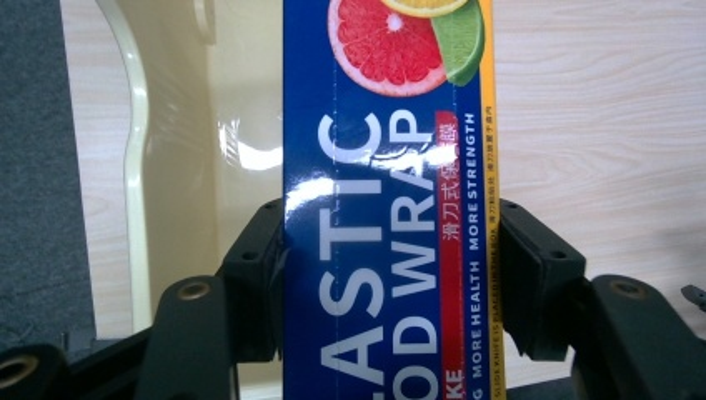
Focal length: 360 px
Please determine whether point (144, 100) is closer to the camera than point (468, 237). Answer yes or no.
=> no
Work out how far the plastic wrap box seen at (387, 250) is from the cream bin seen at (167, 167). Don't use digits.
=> eight inches
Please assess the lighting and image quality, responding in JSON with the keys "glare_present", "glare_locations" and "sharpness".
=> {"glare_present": true, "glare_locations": ["front of the blue box", "interior of the cream container"], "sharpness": "slightly soft, though the large lettering is legible"}
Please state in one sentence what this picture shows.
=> The picture shows a black two-jawed gripper holding a blue box of plastic food wrap above a wood-patterned surface, with a cream-coloured container beside it.
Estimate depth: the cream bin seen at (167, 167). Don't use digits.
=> nine inches
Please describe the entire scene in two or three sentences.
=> A black gripper holds a predominantly blue box with a yellow edge, a red strip and images of cut citrus fruit, and its printed text includes the words "MORE HEALTH MORE STRENGTH". Behind the box to the left is a glossy cream container with a curved edge, resting on a pale wood-patterned surface. A dark grey, textured area is visible at the far left.
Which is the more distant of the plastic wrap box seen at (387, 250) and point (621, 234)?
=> point (621, 234)
